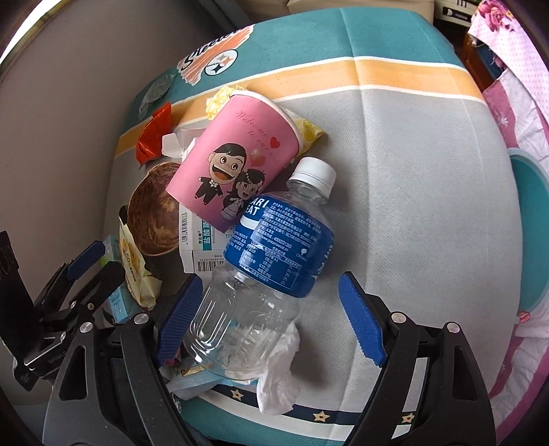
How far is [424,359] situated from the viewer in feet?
0.37

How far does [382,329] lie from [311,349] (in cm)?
10.9

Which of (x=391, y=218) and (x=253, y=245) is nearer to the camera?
(x=253, y=245)

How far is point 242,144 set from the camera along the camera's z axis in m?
0.12

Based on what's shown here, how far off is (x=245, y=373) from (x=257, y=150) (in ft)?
0.49

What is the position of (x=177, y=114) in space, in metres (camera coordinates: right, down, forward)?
(-0.142, -0.161, 0.268)

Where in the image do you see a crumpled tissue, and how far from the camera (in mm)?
(278, 374), 119 mm

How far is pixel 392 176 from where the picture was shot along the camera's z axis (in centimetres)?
14.7

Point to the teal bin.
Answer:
(534,233)

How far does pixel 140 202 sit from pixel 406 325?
10.56 inches

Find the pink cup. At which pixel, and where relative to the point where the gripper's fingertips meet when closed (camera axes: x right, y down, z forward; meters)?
[237, 165], offset (-0.021, -0.069, -0.008)

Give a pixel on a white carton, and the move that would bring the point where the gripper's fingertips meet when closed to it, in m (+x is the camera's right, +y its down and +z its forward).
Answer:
(192, 240), offset (-0.066, -0.020, 0.036)

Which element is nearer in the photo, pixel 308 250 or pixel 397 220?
pixel 308 250

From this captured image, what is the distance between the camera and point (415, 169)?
14.0cm

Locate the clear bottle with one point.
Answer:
(266, 271)

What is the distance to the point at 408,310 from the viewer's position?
12.7cm

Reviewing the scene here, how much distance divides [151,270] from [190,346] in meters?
0.09

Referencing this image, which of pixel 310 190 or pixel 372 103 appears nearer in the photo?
pixel 310 190

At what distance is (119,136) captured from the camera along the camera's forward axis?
385mm

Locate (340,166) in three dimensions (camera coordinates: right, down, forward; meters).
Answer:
(0.058, -0.045, 0.166)

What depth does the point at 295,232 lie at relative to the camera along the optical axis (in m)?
0.12

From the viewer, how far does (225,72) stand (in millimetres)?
245
